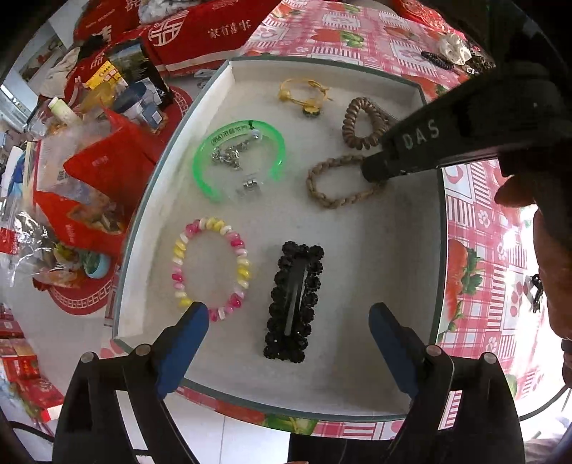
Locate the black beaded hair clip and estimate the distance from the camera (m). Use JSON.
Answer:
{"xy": [295, 303], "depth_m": 0.133}

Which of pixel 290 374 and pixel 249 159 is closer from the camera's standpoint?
pixel 290 374

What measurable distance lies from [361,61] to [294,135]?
0.180 metres

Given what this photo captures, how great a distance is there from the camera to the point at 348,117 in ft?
0.527

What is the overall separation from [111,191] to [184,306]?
319 millimetres

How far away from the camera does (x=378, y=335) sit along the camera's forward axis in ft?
0.291

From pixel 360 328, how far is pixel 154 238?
16.5cm

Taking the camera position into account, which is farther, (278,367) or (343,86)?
(343,86)

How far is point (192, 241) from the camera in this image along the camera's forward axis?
15.2 centimetres

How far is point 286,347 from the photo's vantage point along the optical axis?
13.2 cm

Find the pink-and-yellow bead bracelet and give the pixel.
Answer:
(211,267)

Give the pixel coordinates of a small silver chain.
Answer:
(228, 153)

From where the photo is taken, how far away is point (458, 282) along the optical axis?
0.465 feet

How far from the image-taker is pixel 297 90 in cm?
18.5

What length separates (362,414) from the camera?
0.097 metres

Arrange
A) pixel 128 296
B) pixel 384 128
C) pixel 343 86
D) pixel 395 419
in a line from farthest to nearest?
pixel 343 86 → pixel 384 128 → pixel 128 296 → pixel 395 419

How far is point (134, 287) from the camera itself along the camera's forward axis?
0.430 ft

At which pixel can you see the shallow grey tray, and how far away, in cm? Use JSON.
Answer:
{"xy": [434, 228], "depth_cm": 12.8}

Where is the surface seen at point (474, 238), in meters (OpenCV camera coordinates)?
(0.170, -0.005, 0.148)

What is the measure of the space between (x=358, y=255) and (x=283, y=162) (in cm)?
9.1

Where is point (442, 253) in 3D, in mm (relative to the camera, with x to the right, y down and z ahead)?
(97, 6, 116)
